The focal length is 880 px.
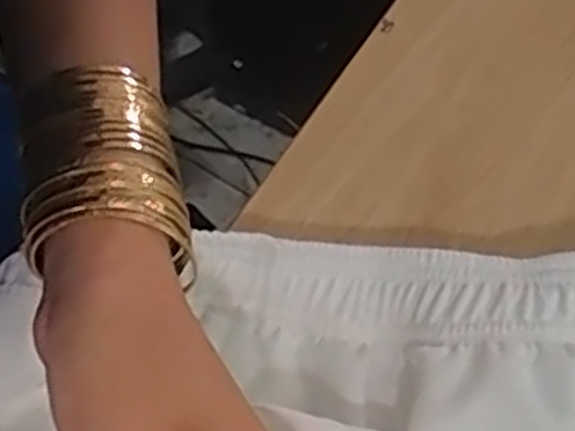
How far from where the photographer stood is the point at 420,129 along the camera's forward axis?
17.63 inches

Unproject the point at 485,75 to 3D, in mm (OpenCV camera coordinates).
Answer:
(106, -75, 462)

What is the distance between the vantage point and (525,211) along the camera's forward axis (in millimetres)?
426

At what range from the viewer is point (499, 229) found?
42.2 cm

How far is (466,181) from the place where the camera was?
0.433 meters

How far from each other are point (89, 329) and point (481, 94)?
281 mm

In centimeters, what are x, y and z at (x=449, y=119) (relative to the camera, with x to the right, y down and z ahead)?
(8.4, -5.0, 45.0)

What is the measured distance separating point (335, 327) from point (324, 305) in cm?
1.0

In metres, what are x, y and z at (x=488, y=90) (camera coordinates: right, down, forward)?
(0.107, -0.066, 0.458)

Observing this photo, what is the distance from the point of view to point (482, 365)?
342mm

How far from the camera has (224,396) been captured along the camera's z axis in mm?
252

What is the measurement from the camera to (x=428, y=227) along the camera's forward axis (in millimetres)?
423

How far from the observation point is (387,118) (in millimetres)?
453

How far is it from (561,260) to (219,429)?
18.5cm

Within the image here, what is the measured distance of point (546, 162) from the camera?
0.439 metres

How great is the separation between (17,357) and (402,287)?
0.157 m
